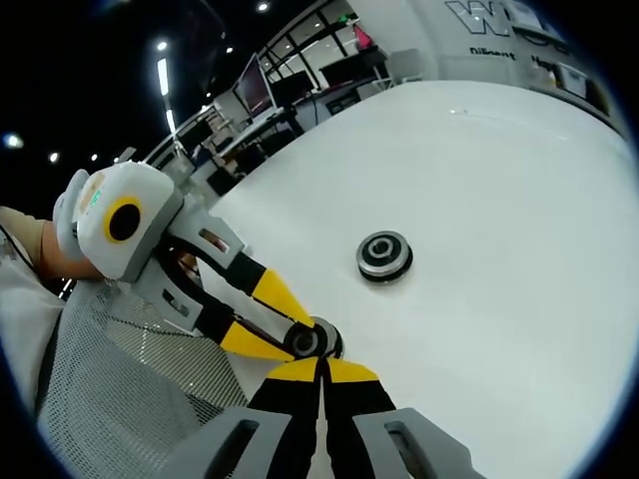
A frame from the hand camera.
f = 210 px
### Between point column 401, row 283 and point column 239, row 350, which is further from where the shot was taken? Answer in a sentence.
Point column 401, row 283 is farther.

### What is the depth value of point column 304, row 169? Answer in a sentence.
I'd estimate 15.1 in.

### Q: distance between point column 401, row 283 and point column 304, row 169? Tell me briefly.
Roughly 12.4 in in a straight line.

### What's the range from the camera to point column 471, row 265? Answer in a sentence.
The camera is 5.1 in from point column 471, row 265.

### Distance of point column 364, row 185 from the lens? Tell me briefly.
Close to 10.1 in.

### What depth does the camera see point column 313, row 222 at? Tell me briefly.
Maybe 10.0 in.

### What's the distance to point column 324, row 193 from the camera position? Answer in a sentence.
Its depth is about 11.3 in.

